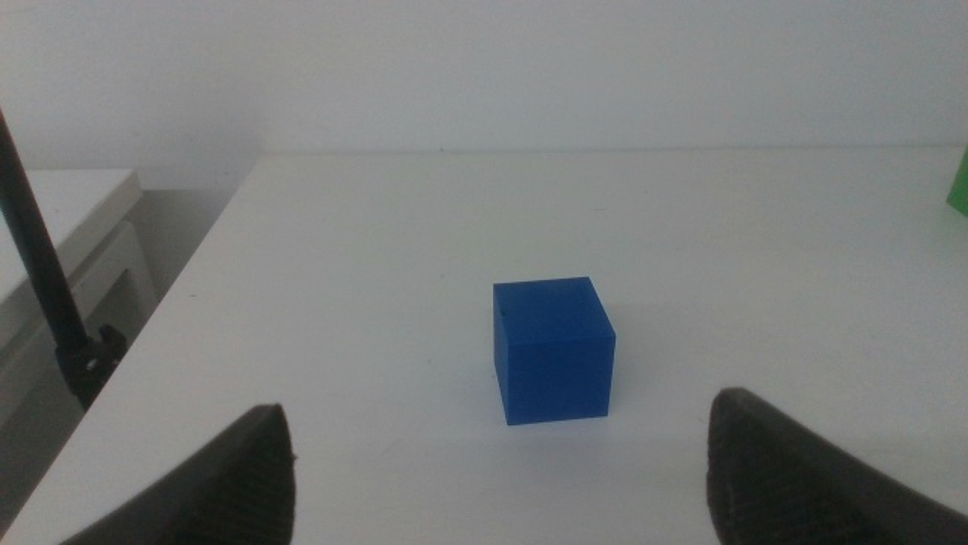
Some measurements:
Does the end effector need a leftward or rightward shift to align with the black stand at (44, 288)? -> left
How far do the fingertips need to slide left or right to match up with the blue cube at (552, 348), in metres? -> right 0.028 metres
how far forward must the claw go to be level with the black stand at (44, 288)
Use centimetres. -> roughly 31.3 centimetres
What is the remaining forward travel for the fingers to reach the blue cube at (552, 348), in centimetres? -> roughly 17.6 centimetres
